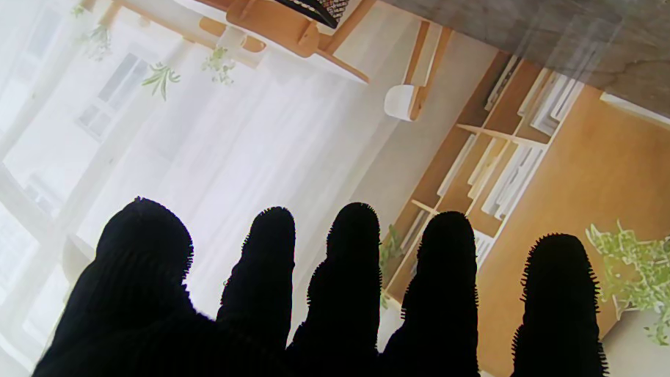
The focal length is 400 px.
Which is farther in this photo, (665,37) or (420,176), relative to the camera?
(420,176)

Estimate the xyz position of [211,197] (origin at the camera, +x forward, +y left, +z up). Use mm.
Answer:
(570, 175, -13)

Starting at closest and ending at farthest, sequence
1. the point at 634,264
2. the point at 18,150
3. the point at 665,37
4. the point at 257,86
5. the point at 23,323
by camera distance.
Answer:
the point at 665,37, the point at 634,264, the point at 257,86, the point at 23,323, the point at 18,150

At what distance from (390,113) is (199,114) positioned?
0.930 feet

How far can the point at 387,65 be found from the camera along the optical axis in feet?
1.767

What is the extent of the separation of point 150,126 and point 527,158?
0.538m

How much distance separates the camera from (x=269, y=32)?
584 millimetres

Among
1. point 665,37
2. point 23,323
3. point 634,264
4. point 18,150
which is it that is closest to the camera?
point 665,37

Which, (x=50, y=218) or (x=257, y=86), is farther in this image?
(x=50, y=218)

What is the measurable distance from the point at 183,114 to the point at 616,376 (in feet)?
2.143

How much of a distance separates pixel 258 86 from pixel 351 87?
137mm

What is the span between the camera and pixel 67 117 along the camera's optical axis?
674 mm

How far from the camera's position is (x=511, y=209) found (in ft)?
1.554

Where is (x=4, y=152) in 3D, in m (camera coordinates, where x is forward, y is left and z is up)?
(0.689, 0.572, 0.062)

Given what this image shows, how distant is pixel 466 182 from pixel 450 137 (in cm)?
6.0

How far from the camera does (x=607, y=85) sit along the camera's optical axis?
0.438 metres

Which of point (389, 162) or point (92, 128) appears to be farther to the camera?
point (92, 128)

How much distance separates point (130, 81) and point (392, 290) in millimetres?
535

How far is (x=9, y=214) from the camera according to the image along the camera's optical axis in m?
0.661

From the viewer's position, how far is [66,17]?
2.370 ft

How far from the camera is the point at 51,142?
0.669m

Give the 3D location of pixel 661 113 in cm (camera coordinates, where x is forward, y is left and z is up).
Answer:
(43.5, -36.0, 8.3)

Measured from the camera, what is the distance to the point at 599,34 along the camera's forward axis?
13.10 inches
